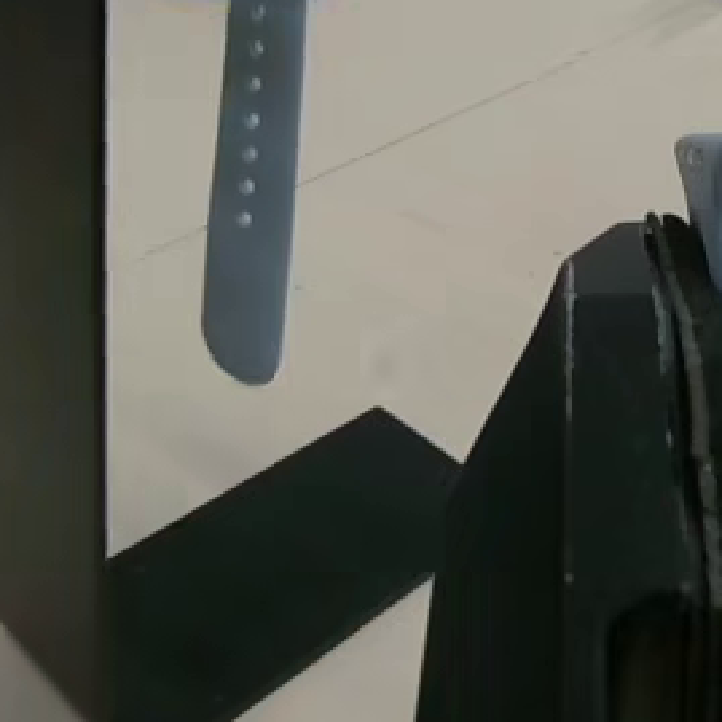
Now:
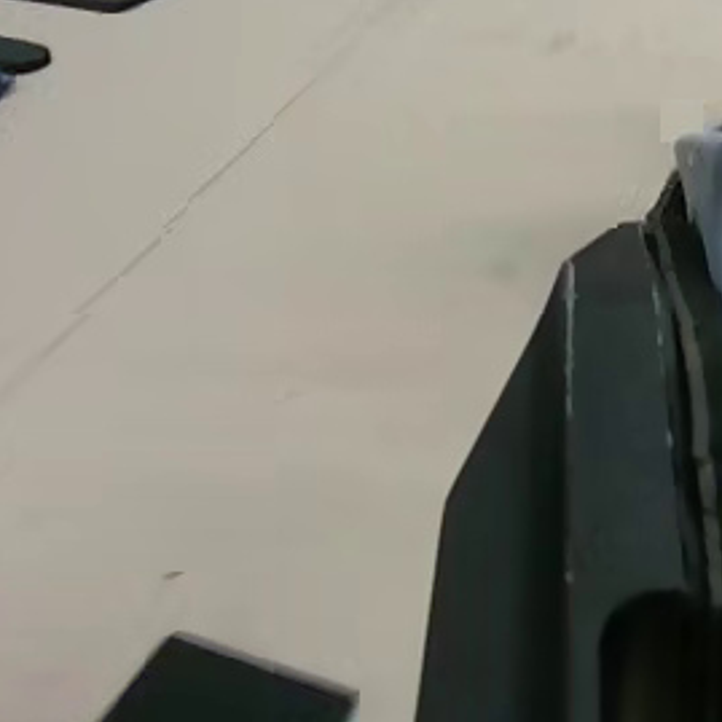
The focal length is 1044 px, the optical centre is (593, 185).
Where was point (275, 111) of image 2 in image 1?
[537, 67]
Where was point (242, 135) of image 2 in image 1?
[505, 76]
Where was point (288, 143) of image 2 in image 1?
[543, 95]
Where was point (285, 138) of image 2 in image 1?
[542, 90]
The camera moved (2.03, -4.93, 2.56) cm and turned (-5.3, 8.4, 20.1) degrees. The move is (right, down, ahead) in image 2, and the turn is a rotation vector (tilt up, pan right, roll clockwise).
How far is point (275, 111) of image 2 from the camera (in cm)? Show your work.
Match in image 1: (537, 67)
Lens distortion: small
Corrected for the turn = (537, 67) rotated by (5.3, -8.4, -20.1) degrees = (326, 21)
Shift in y = 21 - 111 = -90 px
Pixels from centre = 21 - 185 = -164 px
Depth = (focal length * move down - pixels from centre * move ahead) / shift = (1044 * (-4.93) - (-164) * 2.56) / (-90) = (-5146.92 - (-419.84)) / (-90) = -4727.08 / (-90) = 52.5 cm
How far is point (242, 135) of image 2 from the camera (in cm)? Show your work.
Match in image 1: (505, 76)
Lens distortion: small
Corrected for the turn = (505, 76) rotated by (5.3, -8.4, -20.1) degrees = (298, 41)
Shift in y = 41 - 135 = -94 px
Pixels from centre = 41 - 185 = -144 px
Depth = (focal length * move down - pixels from centre * move ahead) / shift = (1044 * (-4.93) - (-144) * 2.56) / (-94) = (-5146.92 - (-368.64)) / (-94) = -4778.28 / (-94) = 50.8 cm
